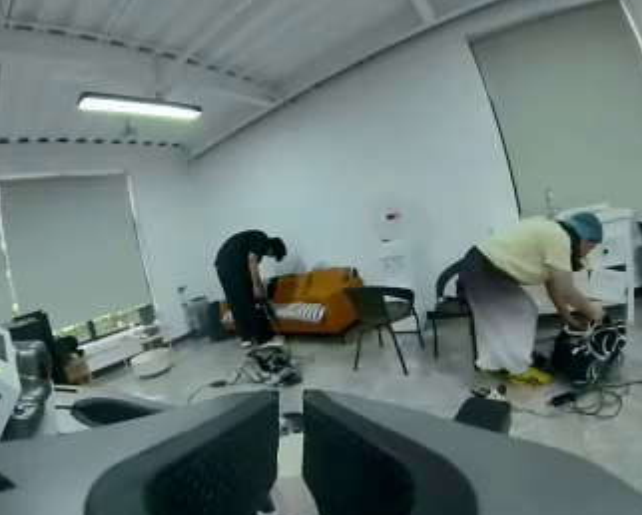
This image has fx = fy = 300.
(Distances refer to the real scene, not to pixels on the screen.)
Measure the straight-line distance from the spot at <312, 342> to the spot at <178, 100>.
Answer:
2.84m
Which one's nearer, the spot at <186, 256> or the spot at <178, 100>?
Answer:
The spot at <178, 100>
How do the spot at <310, 186> and the spot at <465, 174> compare, which is closer to the camera?
Answer:
The spot at <465, 174>
how far apart the spot at <186, 256> and the spot at <234, 44>
Answer:
2.77m
Measure how far the spot at <419, 42> and the spot at <310, 186> are from each other.
Answer:
1.79m
